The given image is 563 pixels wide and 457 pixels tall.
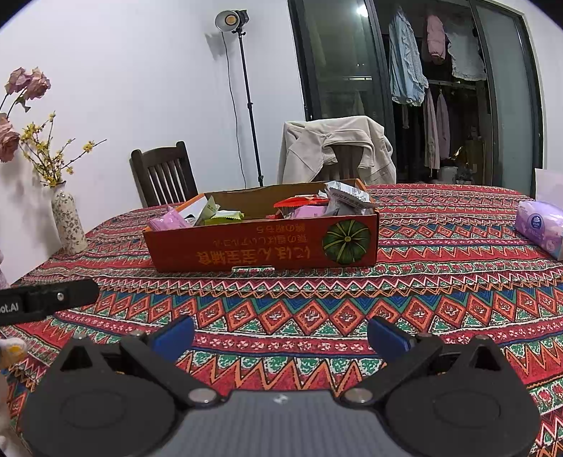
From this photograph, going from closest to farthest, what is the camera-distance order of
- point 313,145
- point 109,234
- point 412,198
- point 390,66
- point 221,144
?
1. point 412,198
2. point 109,234
3. point 313,145
4. point 221,144
5. point 390,66

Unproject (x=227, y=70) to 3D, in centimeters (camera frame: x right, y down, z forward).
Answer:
(-39.8, -119.2, 170.1)

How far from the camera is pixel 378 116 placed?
189.2 cm

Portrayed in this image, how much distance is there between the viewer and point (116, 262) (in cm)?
44.1

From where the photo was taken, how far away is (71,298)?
0.122 meters

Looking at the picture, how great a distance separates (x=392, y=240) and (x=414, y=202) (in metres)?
0.236

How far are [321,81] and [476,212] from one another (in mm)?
1844

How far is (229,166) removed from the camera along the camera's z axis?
1812 millimetres

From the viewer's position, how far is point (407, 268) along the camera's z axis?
30.3cm

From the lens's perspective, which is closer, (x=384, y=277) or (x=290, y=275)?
(x=384, y=277)

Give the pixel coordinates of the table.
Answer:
[442,283]

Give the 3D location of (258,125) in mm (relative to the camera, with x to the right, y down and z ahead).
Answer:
(-171, -773, 1880)

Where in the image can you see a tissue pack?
[542, 229]

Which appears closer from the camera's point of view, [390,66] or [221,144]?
[221,144]

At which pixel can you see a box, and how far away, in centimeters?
[263,244], 33.1 centimeters

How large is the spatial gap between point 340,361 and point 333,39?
230.9 centimetres

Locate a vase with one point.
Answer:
[69,226]

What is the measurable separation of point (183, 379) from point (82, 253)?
650 millimetres

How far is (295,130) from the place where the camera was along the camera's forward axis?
4.071ft

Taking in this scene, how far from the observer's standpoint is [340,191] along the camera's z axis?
317 mm

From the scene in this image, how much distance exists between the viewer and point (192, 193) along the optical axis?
1.327 m
